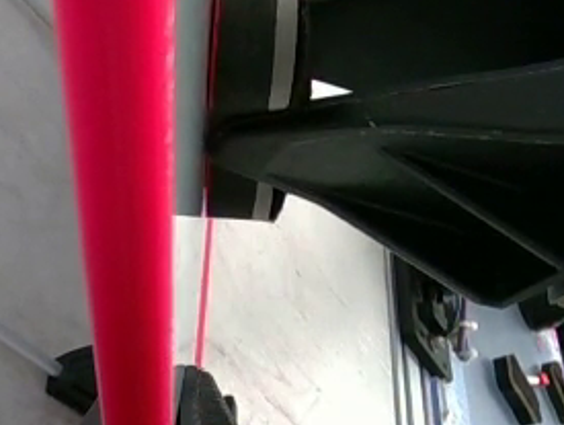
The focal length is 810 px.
Tell me how far into the scene the spot at column 13, row 292 sits, measured from the camera. I need it in centimeters. Digits only.
24.0

Tell me if the spot at column 163, row 261 is farther away than the spot at column 556, row 152.
no

From the camera's point of view, is the spot at column 509, row 216 or the spot at column 15, row 91 farther away?
spot at column 15, row 91

How far away from the viewer does the spot at column 562, row 83 sit? I need it in centimeters. Digits only.
15.0

Is the gap between the camera and the eraser located at column 253, row 21 smaller than 9.7 cm?
no

distance camera the spot at column 433, row 382
I need it in centimeters. Digits only.
57.3

how far between the spot at column 13, row 292 and the eraser located at column 253, row 21
I need it in centimeters. Digits only.
12.5

Estimate the true distance between the spot at column 15, row 91 and the spot at column 163, row 261. I need it in centimeters. Digits only.
23.0

